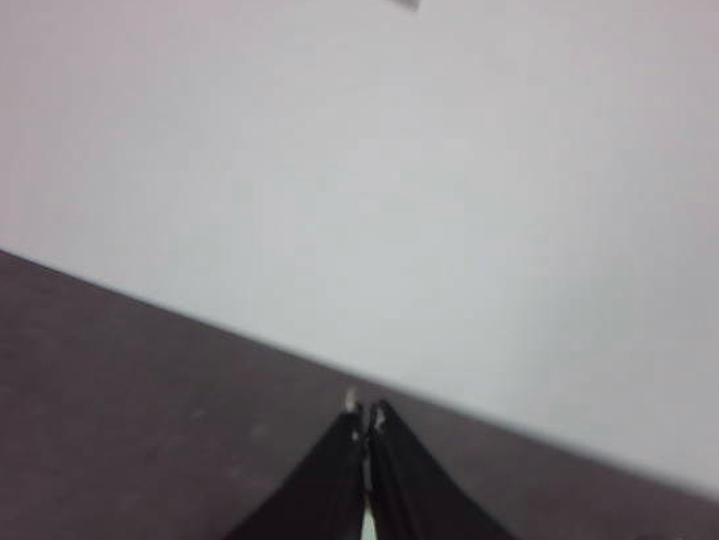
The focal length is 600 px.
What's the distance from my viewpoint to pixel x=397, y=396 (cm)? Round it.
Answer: about 82 cm
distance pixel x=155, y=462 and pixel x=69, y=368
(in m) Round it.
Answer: about 0.14 m
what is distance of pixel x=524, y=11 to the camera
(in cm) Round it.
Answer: about 71 cm
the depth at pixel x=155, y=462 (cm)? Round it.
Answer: about 53 cm
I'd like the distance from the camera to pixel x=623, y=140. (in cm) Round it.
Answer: about 77 cm
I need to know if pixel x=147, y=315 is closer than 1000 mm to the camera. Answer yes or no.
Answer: yes
